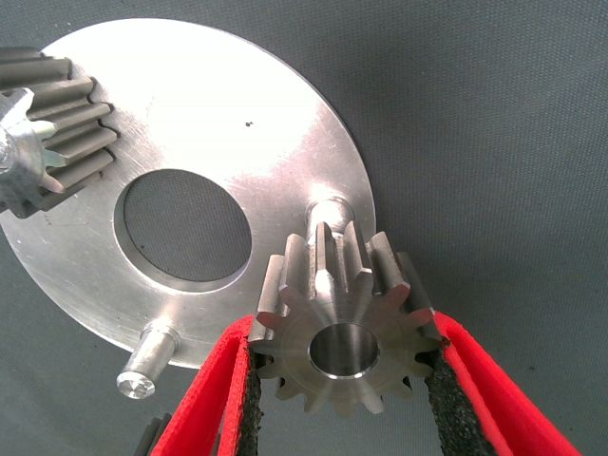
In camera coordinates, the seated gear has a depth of 8 centimetres.
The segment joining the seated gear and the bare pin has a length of 9 centimetres.
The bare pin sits 14 centimetres from the camera.
